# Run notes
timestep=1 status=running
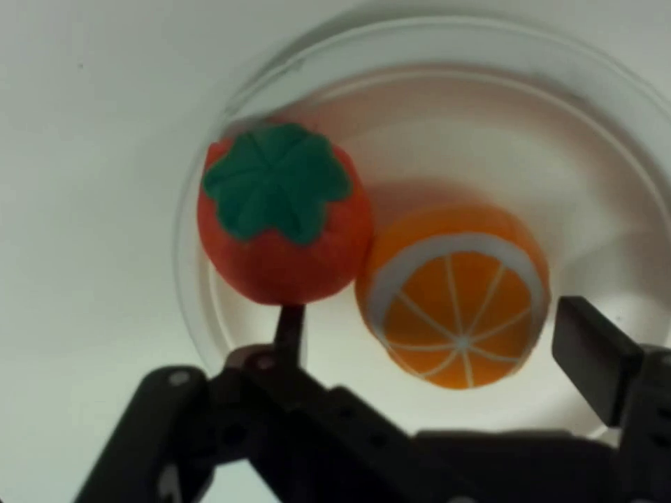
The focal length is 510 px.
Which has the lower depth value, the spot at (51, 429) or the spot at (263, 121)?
The spot at (263, 121), I think.
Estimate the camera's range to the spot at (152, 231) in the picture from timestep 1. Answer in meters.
Looks like 0.201 m.
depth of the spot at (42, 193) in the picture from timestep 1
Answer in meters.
0.206 m, roughly.
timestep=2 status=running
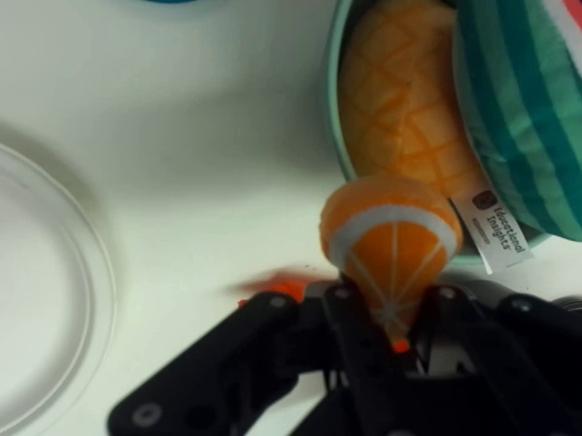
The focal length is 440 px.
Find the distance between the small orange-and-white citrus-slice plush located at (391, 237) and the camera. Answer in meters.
Roughly 0.137 m from the viewpoint.
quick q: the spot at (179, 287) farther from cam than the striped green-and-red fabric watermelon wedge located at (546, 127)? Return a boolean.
true
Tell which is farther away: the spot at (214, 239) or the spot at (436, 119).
It would be the spot at (214, 239).
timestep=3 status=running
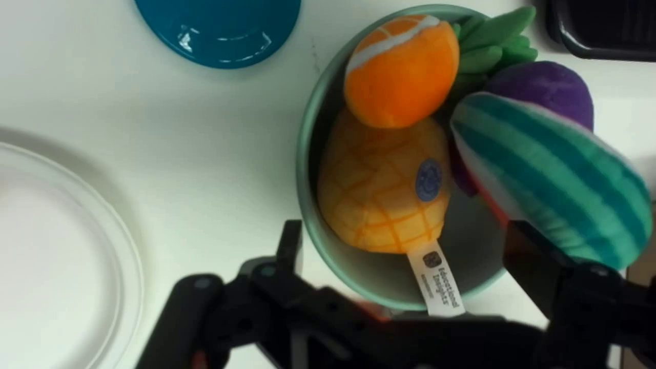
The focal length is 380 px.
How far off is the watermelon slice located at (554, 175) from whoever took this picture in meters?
It's roughly 0.148 m from the lens.
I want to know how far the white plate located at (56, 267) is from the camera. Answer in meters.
It's roughly 0.223 m from the lens.
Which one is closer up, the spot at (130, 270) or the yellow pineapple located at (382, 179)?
the yellow pineapple located at (382, 179)
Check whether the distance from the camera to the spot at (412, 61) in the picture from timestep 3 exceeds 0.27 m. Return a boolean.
false
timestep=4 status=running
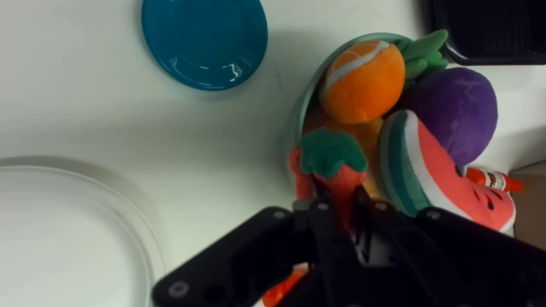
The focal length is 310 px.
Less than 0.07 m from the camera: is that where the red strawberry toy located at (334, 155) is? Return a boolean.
false
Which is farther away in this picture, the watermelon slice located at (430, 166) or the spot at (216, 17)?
The spot at (216, 17) is further away.
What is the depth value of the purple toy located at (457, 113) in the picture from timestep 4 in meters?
I'd say 0.210 m.
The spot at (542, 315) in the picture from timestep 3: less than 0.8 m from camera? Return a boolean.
true
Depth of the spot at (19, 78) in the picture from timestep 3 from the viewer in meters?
Looks like 0.206 m.
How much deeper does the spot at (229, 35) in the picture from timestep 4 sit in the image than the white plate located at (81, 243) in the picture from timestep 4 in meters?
The spot at (229, 35) in the picture from timestep 4 sits 0.041 m further back.
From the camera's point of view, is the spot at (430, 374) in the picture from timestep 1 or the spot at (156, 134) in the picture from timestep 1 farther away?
My answer is the spot at (156, 134) in the picture from timestep 1.
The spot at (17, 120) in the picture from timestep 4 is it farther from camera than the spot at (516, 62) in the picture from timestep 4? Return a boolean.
false
